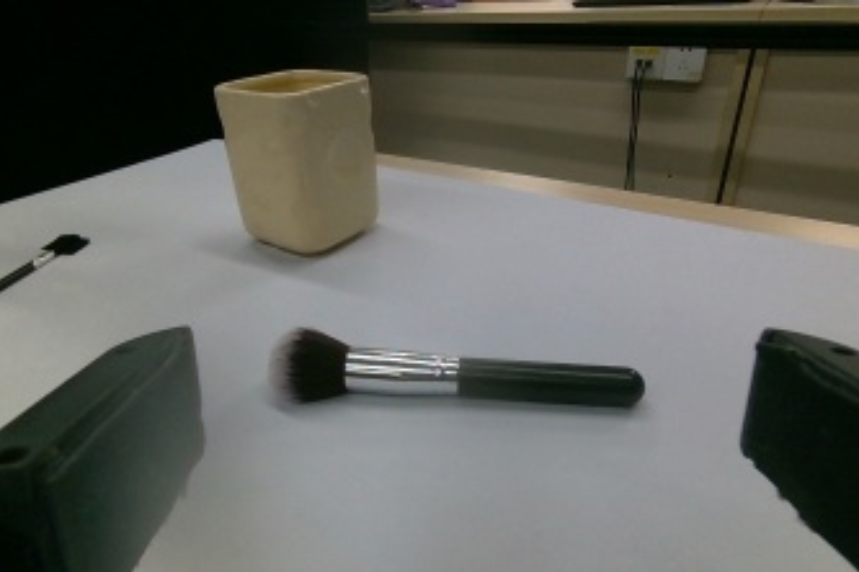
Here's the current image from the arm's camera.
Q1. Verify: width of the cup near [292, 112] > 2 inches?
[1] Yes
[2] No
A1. 1

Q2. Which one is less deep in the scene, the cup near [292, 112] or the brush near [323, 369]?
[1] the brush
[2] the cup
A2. 1

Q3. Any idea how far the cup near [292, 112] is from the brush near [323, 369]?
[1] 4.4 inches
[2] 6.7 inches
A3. 2

